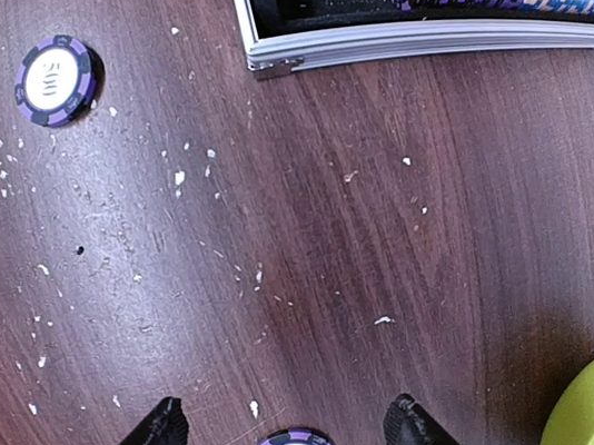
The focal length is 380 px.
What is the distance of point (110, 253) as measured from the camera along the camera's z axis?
0.142m

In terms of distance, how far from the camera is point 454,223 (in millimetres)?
153

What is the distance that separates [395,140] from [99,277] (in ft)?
0.443

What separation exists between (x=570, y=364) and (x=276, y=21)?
227 mm

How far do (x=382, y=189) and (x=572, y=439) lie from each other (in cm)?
15.6

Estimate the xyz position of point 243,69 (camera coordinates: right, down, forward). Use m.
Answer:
(-0.021, -0.060, 0.140)

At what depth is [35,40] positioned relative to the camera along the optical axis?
12.9 cm

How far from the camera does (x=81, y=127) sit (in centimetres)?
13.6

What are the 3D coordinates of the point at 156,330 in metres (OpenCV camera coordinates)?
(-0.059, 0.046, 0.146)

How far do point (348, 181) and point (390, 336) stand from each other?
0.225ft

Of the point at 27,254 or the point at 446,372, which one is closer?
the point at 27,254

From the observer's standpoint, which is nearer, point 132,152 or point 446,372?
point 132,152

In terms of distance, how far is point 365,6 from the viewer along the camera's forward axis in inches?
5.30

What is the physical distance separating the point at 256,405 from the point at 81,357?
0.270 feet

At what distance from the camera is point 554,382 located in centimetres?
16.8

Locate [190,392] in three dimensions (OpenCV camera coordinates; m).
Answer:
(-0.046, 0.075, 0.150)

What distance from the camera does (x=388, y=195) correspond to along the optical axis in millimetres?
149

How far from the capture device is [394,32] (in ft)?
0.367

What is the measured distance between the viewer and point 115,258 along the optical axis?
0.467ft

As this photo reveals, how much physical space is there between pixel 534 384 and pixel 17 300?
267 mm

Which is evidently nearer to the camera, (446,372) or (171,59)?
(171,59)
